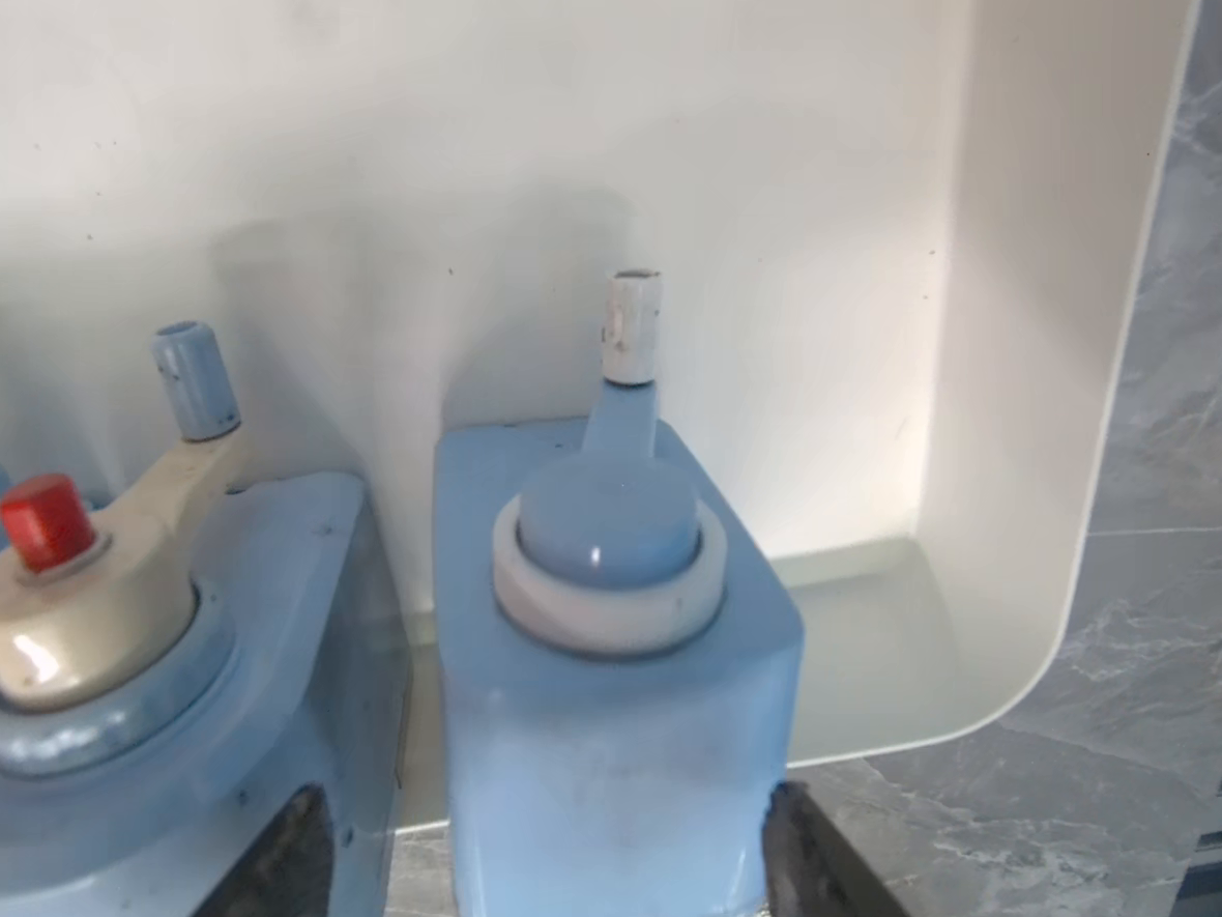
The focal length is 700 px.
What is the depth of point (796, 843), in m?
0.084
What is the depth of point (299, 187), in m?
0.139
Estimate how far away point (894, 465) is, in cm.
17.8
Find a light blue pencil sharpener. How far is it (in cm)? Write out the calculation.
Pixel: (622, 636)
Edges: (439, 635), (796, 612)
Apparent span = √((796 − 439)² + (635 − 612)²) = 358 px
Actual span ≈ 5.2 cm
Depth = focal length × actual span ÷ apparent span = 700 × 5.2 ÷ 358 = 10.2 cm
